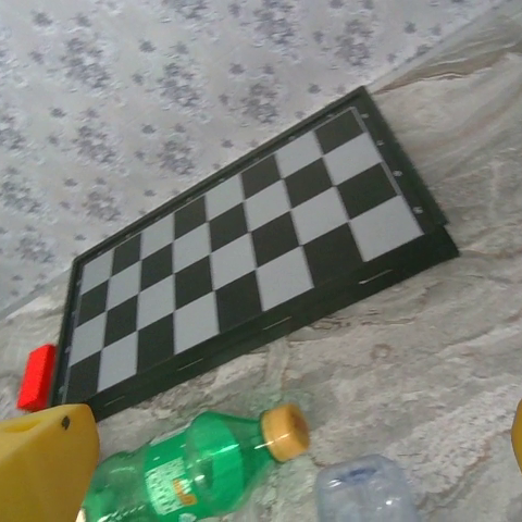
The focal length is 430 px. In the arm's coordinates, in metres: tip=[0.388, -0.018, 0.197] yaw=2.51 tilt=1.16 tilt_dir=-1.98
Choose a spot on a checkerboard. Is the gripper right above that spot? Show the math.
Checkerboard: at (245, 261)
Spot straight below the gripper: (468, 514)
Gap right in the image ≈ -0.118 m
Gap up in the image ≈ 0.178 m
Image right, in the arm's axes = (cos(yaw), sin(yaw)) = (cos(2.51), sin(2.51)) = (-0.807, 0.590)
Image up, in the arm's axes = (-sin(yaw), cos(yaw)) = (-0.590, -0.807)
Move = gap right × image right + gap up × image up = -0.118 × (-0.807, 0.590) + 0.178 × (-0.590, -0.807) = (-0.010, -0.213) m
Goal = tip + move = (0.388, -0.018) + (-0.010, -0.213) = (0.378, -0.231) m
Length of the move = √((-0.010)² + (-0.213)²) = 0.213 m
Lined up (within 0.02 m)? 0.213 ≥ 0.02, so no
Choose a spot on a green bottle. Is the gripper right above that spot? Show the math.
Green bottle: at (196, 462)
Spot straight below the gripper: (468, 514)
Gap right in the image ≈ -0.133 m
Gap up in the image ≈ 0.029 m
Image right, in the arm's axes = (cos(yaw), sin(yaw)) = (cos(2.51), sin(2.51)) = (-0.807, 0.590)
Image up, in the arm's axes = (-sin(yaw), cos(yaw)) = (-0.590, -0.807)
Move = gap right × image right + gap up × image up = -0.133 × (-0.807, 0.590) + 0.029 × (-0.590, -0.807) = (0.090, -0.102) m
Goal = tip + move = (0.388, -0.018) + (0.090, -0.102) = (0.478, -0.120) m
Length of the move = √(0.090² + (-0.102)²) = 0.136 m
Lined up (within 0.02 m)? 0.136 ≥ 0.02, so no
